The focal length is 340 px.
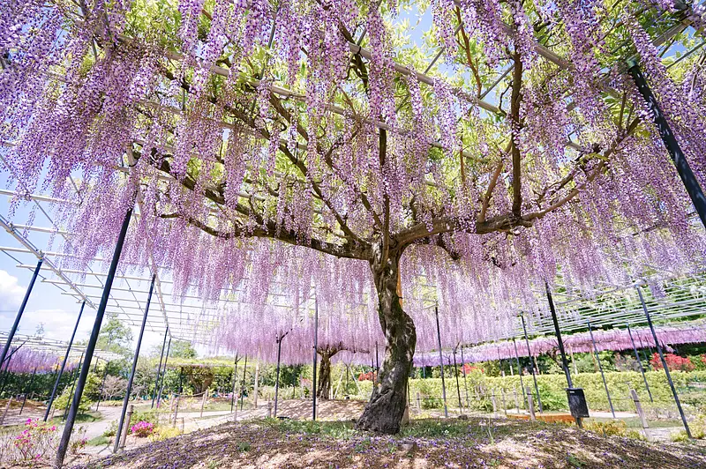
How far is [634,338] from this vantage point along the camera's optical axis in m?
15.4

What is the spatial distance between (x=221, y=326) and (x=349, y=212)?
10.5 meters

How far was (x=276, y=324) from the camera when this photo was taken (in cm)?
1277

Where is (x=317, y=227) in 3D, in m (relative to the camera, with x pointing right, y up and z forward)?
(-0.63, 0.12, 5.91)

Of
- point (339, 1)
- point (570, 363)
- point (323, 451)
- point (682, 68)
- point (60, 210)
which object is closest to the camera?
point (339, 1)

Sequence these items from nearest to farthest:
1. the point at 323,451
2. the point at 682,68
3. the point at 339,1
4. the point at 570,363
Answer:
the point at 339,1 < the point at 323,451 < the point at 682,68 < the point at 570,363

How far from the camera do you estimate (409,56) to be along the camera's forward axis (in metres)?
3.71

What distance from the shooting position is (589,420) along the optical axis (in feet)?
30.5

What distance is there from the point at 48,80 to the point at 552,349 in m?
21.0

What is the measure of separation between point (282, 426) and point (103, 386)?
20.1m

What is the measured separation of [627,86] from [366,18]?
2.65 m

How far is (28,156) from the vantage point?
3.36m

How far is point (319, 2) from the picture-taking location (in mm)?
2693

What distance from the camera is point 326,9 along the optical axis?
2678mm

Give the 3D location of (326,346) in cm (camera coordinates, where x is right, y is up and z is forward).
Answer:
(-110, -472, 1424)

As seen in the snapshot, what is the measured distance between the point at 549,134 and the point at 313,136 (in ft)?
8.58

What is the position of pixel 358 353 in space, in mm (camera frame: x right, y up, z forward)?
(293, -6107, 17219)

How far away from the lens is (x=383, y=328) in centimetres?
498

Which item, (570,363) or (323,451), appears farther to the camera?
(570,363)

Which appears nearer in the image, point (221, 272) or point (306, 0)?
point (306, 0)

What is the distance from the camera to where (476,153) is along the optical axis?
4.90m

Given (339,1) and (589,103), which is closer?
(339,1)

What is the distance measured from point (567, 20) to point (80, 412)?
19768 mm
